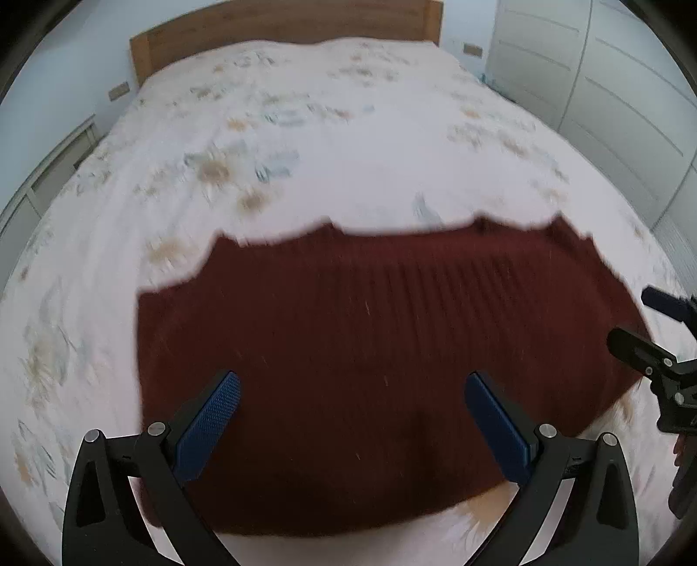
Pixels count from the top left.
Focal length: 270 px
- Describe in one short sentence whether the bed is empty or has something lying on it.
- The bed has a dark reddish-brown piece of fabric lying on it.
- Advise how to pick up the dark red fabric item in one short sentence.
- Pinch a fold of the soft fabric gently and lift slowly so it doesn't snag or stretch.
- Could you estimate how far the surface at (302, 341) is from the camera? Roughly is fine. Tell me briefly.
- Close to 175 mm.
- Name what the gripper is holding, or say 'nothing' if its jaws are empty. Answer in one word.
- Nothing
